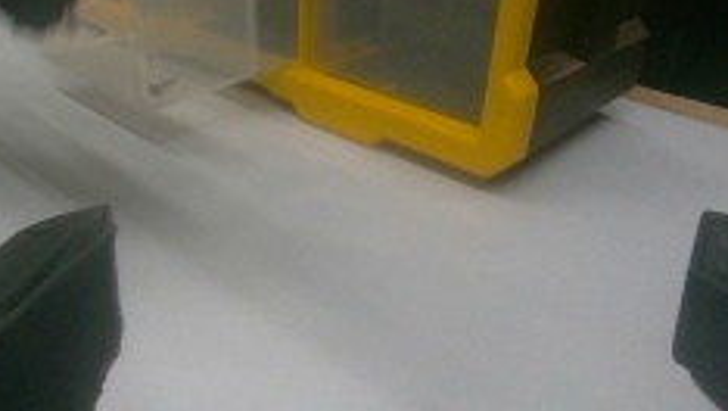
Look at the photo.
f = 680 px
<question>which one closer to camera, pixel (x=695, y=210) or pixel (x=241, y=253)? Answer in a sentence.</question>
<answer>In the comparison between pixel (x=695, y=210) and pixel (x=241, y=253), the closer to the camera is pixel (x=241, y=253).</answer>
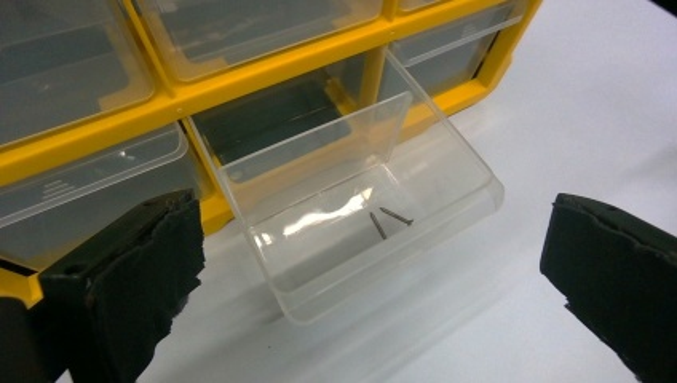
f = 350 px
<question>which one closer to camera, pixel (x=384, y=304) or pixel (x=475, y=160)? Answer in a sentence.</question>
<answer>In the comparison between pixel (x=384, y=304) and pixel (x=475, y=160), the closer to the camera is pixel (x=475, y=160).</answer>
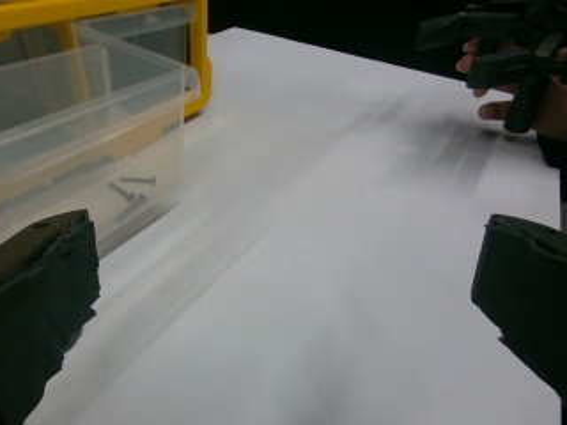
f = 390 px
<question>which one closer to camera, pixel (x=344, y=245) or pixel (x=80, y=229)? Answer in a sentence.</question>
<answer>In the comparison between pixel (x=344, y=245) and pixel (x=80, y=229), the closer to the camera is pixel (x=80, y=229).</answer>
